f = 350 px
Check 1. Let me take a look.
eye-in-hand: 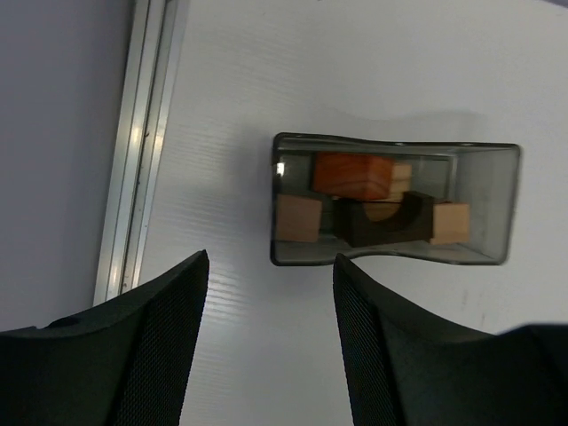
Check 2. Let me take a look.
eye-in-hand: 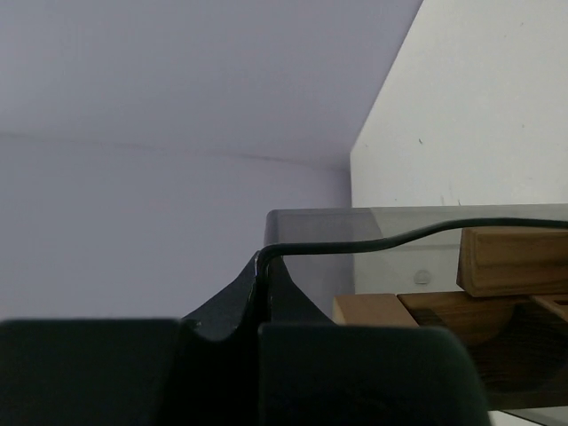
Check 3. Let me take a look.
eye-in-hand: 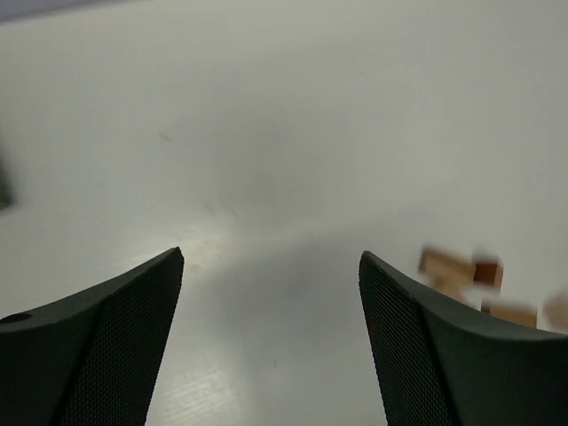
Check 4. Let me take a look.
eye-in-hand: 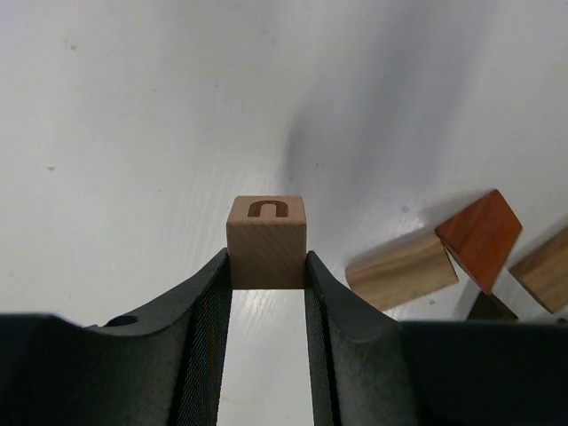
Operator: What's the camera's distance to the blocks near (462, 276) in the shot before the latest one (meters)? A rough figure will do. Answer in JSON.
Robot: {"value_m": 0.38}
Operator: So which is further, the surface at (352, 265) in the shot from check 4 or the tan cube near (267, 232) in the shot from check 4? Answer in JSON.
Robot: {"value": "surface at (352, 265) in the shot from check 4"}
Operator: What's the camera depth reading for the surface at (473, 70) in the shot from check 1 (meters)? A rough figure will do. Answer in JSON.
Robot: {"value_m": 0.27}
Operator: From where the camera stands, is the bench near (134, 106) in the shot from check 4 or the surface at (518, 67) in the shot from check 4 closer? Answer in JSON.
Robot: {"value": "surface at (518, 67) in the shot from check 4"}
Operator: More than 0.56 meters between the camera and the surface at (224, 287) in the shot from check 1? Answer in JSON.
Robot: {"value": false}
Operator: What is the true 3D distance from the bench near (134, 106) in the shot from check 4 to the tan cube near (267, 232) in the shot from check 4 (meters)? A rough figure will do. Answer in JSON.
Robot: {"value_m": 0.15}
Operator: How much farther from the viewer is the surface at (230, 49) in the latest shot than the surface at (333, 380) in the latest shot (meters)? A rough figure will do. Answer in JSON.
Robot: {"value_m": 0.14}
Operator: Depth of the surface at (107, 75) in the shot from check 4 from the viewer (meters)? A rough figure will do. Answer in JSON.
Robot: {"value_m": 0.22}
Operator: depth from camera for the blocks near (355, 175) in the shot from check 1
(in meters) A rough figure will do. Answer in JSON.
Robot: {"value_m": 0.23}
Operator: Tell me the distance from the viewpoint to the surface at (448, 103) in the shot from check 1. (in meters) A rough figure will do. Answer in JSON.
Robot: {"value_m": 0.27}
